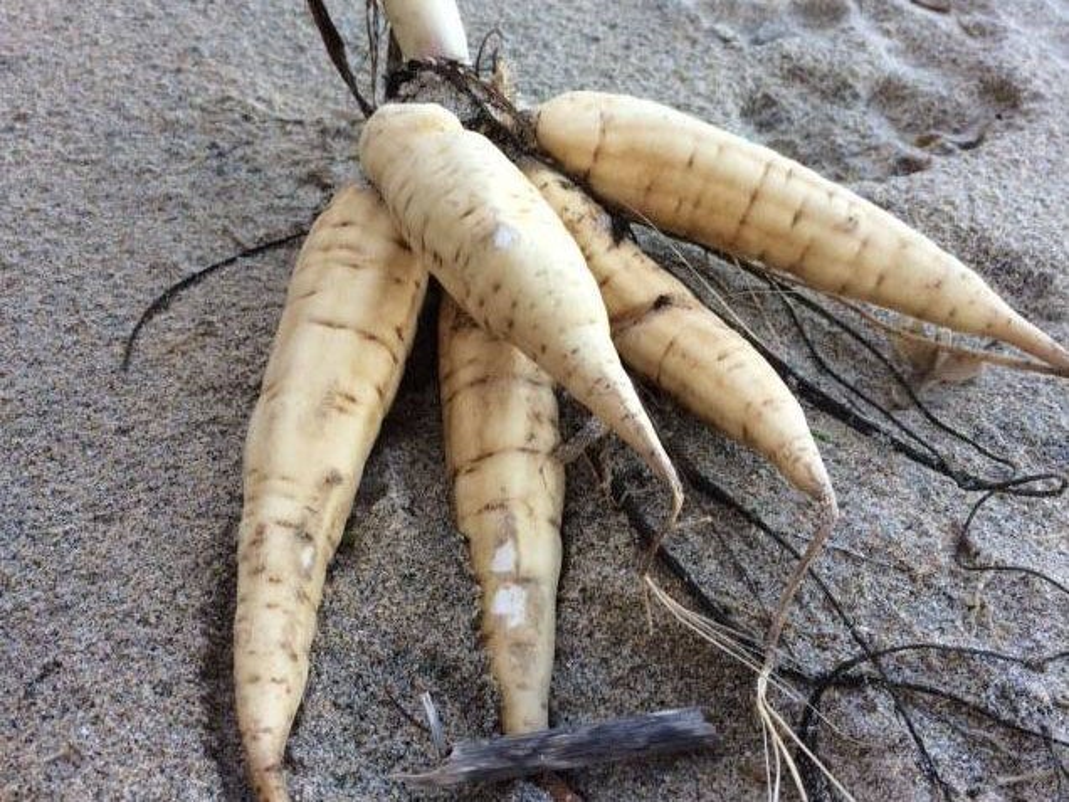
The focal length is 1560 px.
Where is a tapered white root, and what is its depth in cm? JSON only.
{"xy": [506, 503], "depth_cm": 33.1}
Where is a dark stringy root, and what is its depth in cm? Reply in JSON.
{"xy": [192, 283], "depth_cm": 39.2}
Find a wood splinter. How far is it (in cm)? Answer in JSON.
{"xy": [572, 749], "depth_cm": 30.0}
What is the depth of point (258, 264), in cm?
40.3
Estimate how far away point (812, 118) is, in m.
0.474
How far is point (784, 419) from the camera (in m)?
0.330
